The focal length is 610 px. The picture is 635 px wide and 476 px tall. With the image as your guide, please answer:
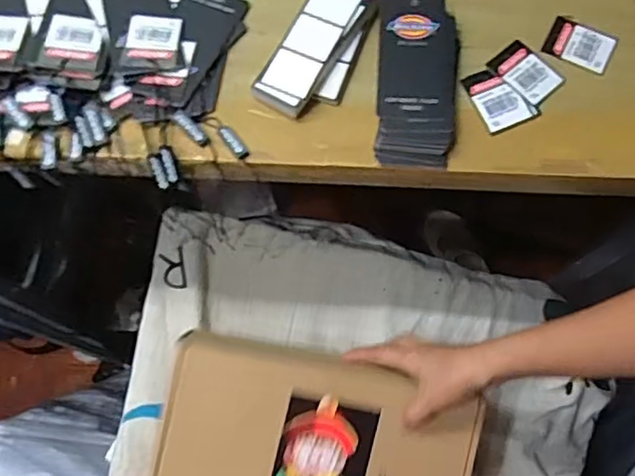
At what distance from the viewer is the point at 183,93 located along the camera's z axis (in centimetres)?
46.4

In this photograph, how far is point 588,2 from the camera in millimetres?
471

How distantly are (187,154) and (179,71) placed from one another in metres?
0.06

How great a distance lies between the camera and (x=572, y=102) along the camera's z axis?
441 millimetres

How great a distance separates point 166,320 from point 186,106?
24.1 cm

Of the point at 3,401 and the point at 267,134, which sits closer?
the point at 267,134

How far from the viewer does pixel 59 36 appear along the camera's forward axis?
0.48 metres

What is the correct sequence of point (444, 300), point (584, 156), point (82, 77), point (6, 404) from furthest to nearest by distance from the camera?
1. point (6, 404)
2. point (444, 300)
3. point (82, 77)
4. point (584, 156)

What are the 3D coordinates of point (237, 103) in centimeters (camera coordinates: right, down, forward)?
(-5.6, -9.7, 46.7)

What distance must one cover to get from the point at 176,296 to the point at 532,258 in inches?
35.44

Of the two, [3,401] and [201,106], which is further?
[3,401]

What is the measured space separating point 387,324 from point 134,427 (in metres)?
0.26

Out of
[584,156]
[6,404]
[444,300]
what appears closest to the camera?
[584,156]

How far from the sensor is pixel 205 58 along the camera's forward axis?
0.48 metres

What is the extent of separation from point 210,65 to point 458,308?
0.33 meters

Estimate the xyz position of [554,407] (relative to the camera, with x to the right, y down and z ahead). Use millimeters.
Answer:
(253, 181, 608)

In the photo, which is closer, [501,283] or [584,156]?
[584,156]

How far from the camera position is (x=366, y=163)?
44.2cm

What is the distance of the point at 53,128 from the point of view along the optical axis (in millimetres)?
469

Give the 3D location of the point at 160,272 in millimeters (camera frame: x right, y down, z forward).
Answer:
(-151, 36, 623)

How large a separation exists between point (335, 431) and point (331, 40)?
312mm

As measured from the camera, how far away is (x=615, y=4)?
0.47 metres

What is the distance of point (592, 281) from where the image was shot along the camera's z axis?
83.6 cm
